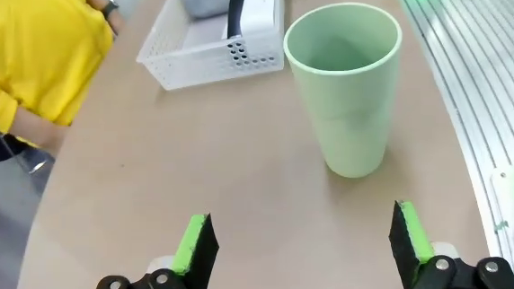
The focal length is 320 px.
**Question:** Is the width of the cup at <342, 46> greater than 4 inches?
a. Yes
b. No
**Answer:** b. No

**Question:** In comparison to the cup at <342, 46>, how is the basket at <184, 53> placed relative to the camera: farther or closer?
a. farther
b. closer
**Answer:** a. farther

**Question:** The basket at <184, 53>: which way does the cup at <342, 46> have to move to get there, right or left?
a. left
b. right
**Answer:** a. left

